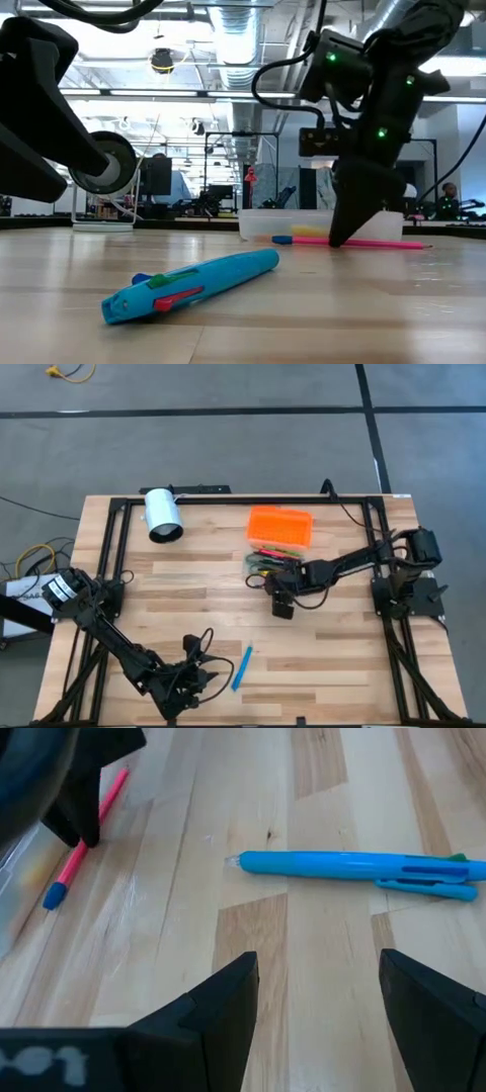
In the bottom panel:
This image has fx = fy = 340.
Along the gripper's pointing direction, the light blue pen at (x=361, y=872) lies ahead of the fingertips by 0.067 meters.
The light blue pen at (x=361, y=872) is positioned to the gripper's right.
